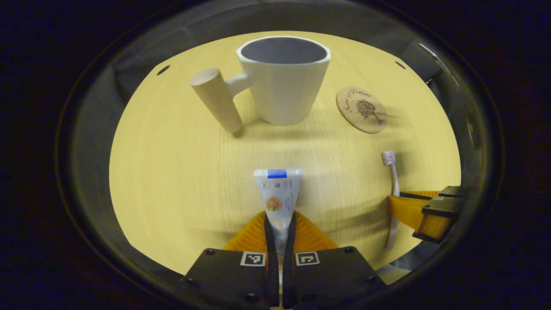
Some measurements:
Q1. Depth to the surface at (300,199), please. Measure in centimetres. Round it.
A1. 15 centimetres

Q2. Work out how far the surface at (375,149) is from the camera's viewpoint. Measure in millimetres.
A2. 158 millimetres

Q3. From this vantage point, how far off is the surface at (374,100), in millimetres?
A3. 174 millimetres

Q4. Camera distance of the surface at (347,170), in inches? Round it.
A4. 6 inches

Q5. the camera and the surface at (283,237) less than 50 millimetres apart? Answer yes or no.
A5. no

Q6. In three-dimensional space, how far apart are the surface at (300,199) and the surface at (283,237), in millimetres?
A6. 56 millimetres

